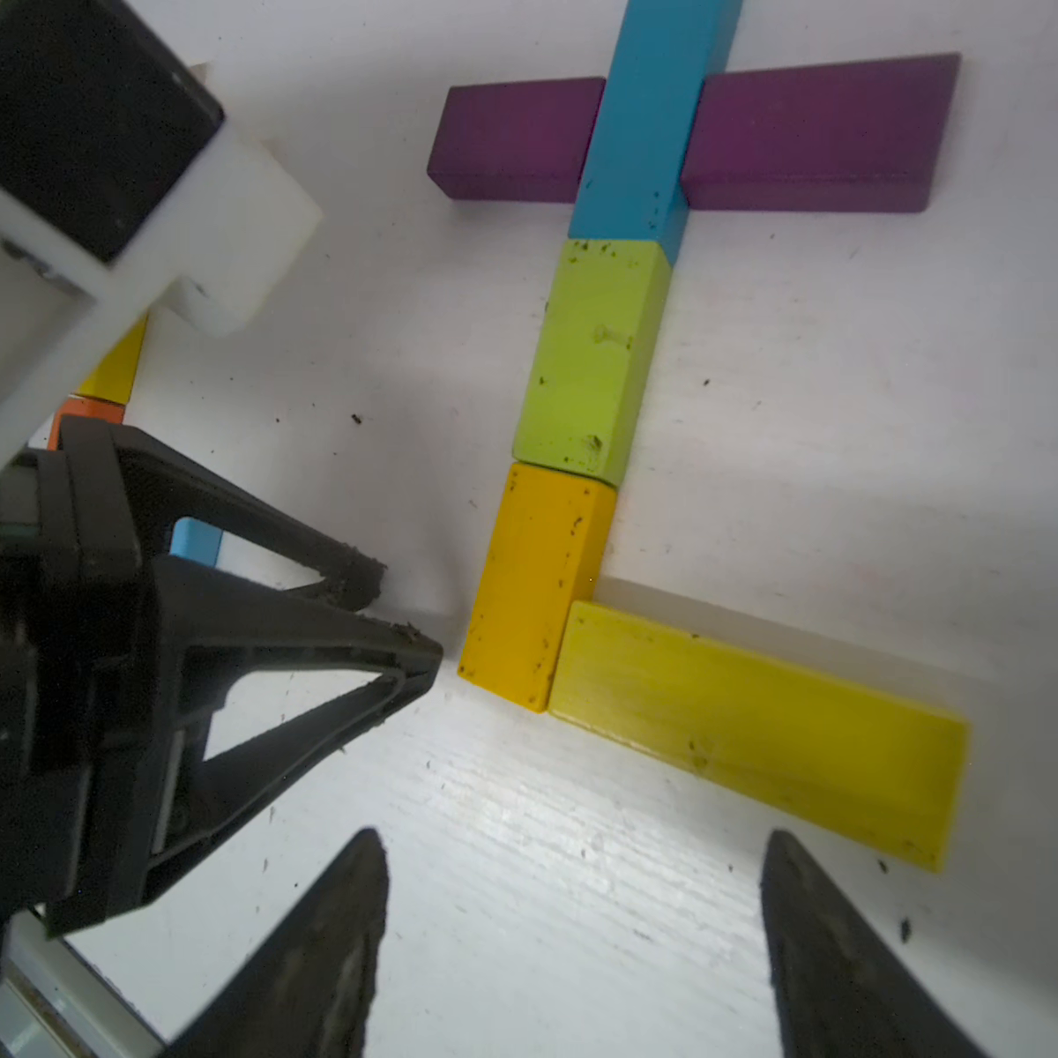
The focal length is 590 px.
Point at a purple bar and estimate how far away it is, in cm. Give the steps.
Location: (812, 137)
Edge pixels: (692, 132), (942, 132)
Span in the image = 942 - 692 = 250 px
Physical span ≈ 5.8 cm
Distance = focal length · physical span / span in the image = 590 · 5.8 / 250 = 13.7 cm
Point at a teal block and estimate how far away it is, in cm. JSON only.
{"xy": [647, 145], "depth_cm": 16.3}
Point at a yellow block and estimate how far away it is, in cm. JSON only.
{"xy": [823, 747], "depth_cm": 12.7}
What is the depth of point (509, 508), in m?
0.167
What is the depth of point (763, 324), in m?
0.158
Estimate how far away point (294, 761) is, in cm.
14.1
